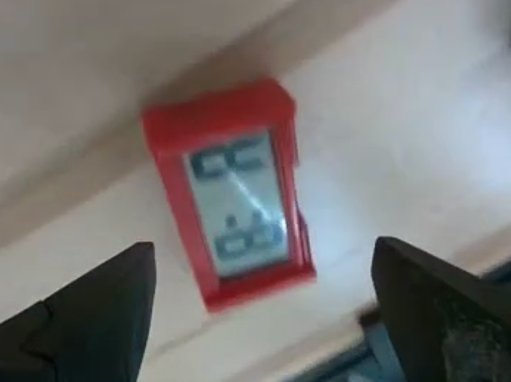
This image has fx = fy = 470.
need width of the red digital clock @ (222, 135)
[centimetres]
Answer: Around 3.3 cm, I'd say.
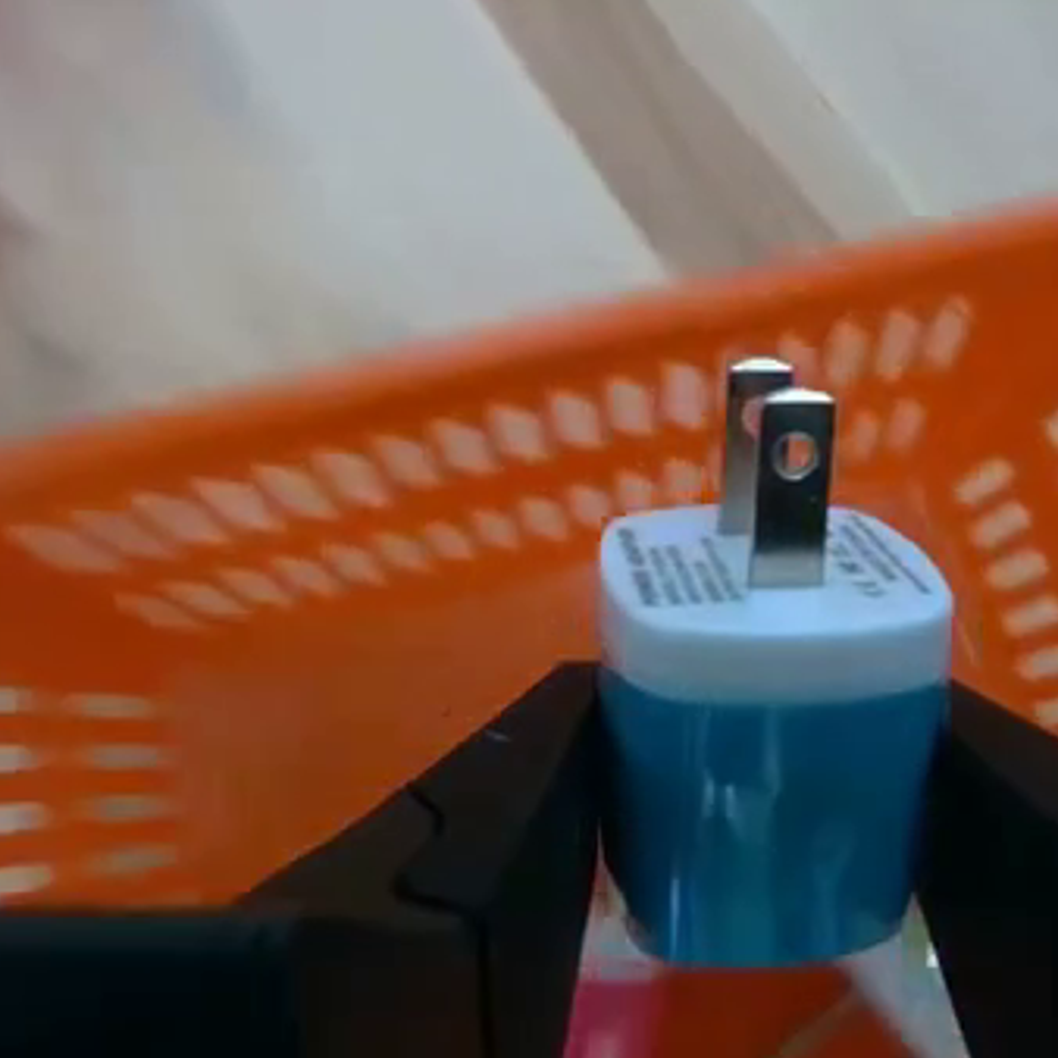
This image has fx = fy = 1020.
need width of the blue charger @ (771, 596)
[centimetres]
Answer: Around 2.9 cm, I'd say.
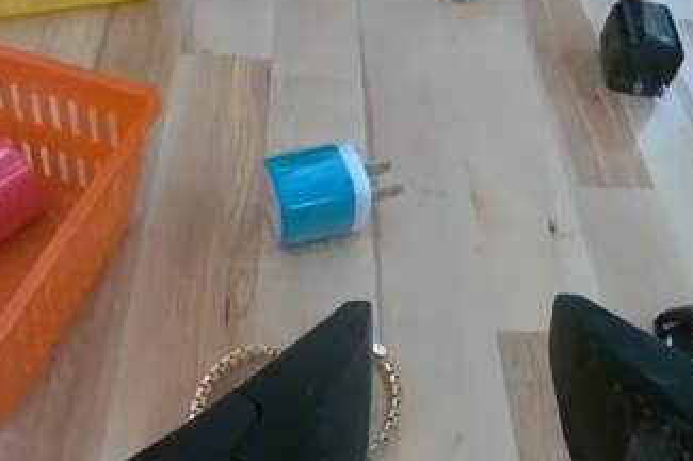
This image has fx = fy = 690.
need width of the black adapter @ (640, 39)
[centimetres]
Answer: Around 4.0 cm, I'd say.
